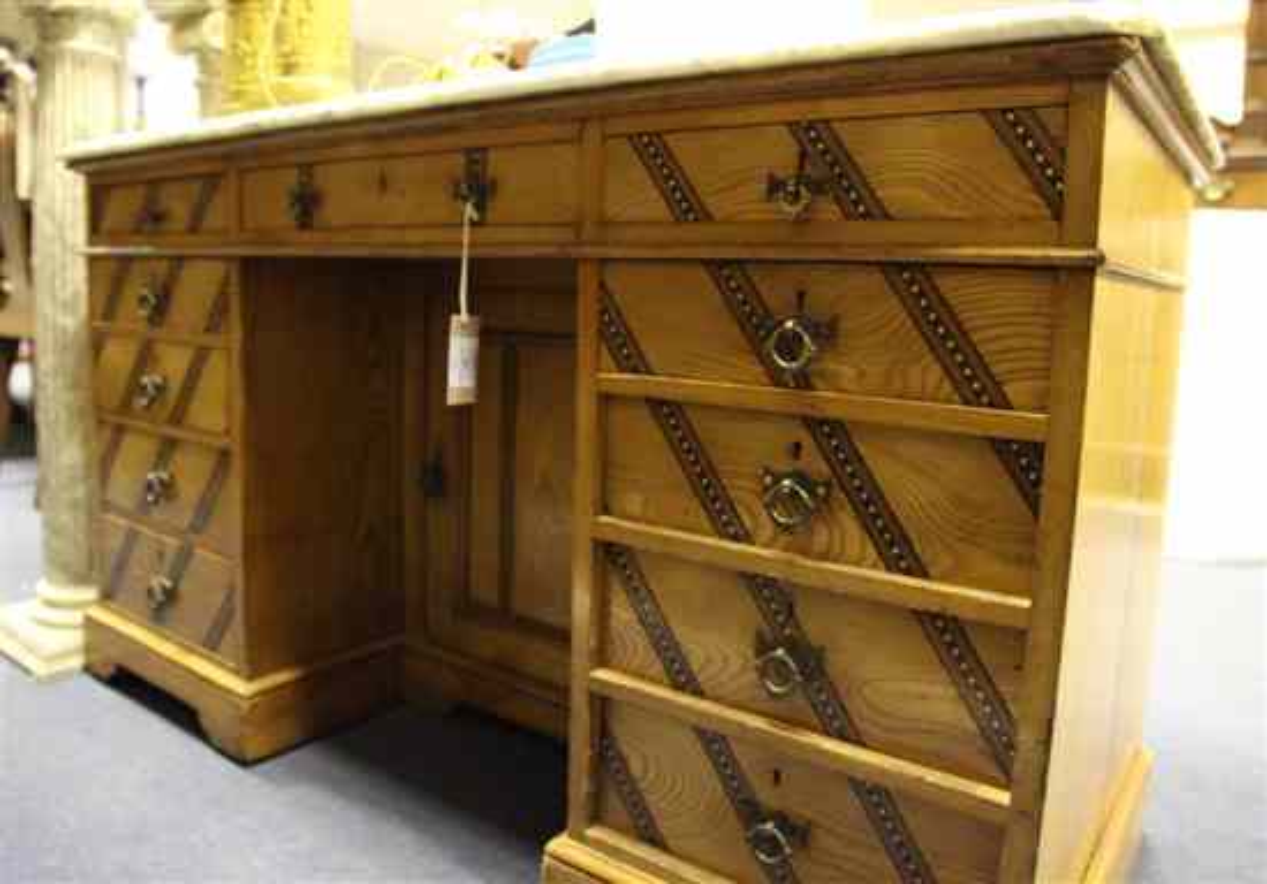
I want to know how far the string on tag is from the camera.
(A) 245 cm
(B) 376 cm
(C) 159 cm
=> (C)
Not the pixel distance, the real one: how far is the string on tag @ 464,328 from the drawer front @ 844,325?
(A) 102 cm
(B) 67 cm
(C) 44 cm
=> (C)
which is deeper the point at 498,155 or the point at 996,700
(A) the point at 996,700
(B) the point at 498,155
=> (B)
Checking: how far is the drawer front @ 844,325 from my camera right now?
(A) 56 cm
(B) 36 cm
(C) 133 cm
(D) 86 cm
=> (C)
